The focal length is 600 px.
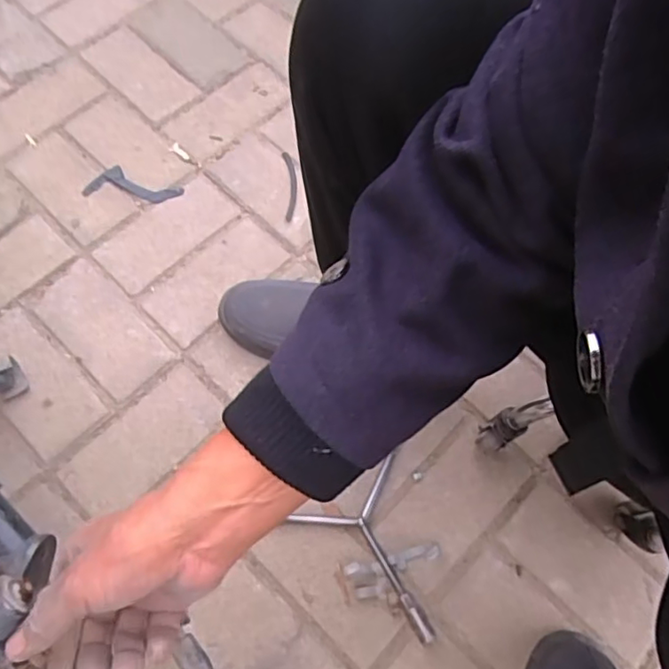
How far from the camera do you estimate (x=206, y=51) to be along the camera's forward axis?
0.944m

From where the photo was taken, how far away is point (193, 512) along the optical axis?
1.017ft

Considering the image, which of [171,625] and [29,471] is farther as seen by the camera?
[29,471]

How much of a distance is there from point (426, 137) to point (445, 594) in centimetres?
52.0

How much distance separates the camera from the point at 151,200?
0.833 metres

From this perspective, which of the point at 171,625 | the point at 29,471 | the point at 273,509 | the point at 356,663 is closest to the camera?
the point at 273,509

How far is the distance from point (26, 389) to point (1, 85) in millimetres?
486

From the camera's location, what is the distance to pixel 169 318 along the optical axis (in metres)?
0.757

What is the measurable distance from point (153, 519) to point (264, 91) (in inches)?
29.87

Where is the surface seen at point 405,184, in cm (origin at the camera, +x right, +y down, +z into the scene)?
(3.6, -7.6, 30.2)

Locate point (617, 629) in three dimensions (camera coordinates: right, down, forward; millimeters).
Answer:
(302, 316, 641)

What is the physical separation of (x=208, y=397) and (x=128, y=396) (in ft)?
0.314

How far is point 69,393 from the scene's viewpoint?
713 mm

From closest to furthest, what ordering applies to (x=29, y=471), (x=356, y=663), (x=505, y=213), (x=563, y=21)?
(x=563, y=21)
(x=505, y=213)
(x=356, y=663)
(x=29, y=471)

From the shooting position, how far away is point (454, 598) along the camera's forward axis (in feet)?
2.121

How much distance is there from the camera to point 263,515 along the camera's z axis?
1.056 ft

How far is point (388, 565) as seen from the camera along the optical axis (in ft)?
2.138

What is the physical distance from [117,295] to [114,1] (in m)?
0.529

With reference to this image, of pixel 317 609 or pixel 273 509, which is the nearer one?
pixel 273 509

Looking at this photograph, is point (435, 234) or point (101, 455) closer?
point (435, 234)

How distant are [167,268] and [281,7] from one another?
52.7 cm

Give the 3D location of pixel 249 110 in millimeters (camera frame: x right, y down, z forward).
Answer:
(-126, -334, 894)

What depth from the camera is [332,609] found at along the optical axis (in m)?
0.634
